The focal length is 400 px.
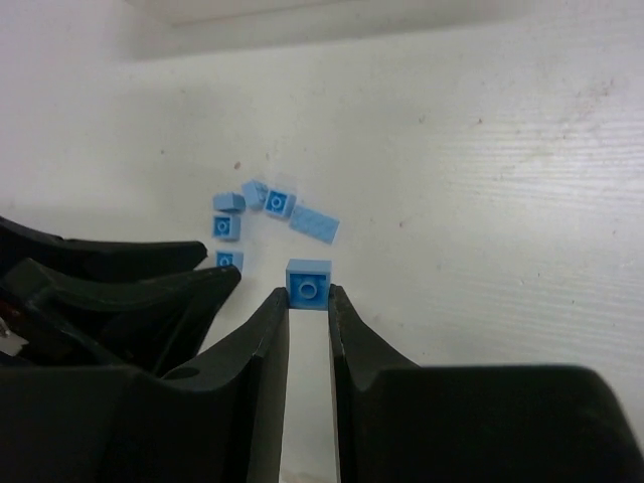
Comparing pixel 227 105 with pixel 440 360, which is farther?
pixel 227 105

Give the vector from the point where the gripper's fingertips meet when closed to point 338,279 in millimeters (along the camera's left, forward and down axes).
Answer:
(-14, 104, 3)

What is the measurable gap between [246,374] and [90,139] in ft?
1.123

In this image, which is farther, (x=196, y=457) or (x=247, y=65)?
(x=247, y=65)

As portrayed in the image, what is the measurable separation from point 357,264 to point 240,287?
0.087m

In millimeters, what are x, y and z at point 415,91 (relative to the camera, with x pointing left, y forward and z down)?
(-55, 239, -93)

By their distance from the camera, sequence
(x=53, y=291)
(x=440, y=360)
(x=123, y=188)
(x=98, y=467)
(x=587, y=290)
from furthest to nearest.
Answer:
(x=123, y=188) > (x=440, y=360) > (x=587, y=290) > (x=53, y=291) > (x=98, y=467)

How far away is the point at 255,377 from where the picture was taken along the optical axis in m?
0.072

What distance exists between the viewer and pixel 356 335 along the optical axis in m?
0.097

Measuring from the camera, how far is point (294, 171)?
10.50 inches

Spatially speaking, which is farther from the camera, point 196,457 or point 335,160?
point 335,160

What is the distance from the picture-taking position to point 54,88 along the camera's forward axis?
354 millimetres

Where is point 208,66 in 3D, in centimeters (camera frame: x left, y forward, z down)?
(8.6, 29.4, -13.2)

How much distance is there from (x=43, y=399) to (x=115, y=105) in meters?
0.355

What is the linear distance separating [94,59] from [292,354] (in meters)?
0.300

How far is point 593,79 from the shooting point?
0.206 meters

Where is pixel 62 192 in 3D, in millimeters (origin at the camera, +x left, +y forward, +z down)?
(230, 347, -46)

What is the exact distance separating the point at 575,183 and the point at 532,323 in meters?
0.078

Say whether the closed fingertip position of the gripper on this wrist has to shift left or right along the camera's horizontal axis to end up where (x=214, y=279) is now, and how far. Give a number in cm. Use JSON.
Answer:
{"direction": "left", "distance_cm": 5.5}

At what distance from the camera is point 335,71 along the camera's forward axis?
0.258m

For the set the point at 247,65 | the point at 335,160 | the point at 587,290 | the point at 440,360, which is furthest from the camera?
the point at 247,65

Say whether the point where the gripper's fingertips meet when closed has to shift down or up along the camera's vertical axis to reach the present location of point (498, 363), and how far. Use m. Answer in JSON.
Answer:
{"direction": "down", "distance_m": 0.048}

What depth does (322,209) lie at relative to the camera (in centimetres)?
25.9

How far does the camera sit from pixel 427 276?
0.234 metres

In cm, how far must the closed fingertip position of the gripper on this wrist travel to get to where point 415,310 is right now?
10.7

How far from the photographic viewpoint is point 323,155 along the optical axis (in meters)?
0.259
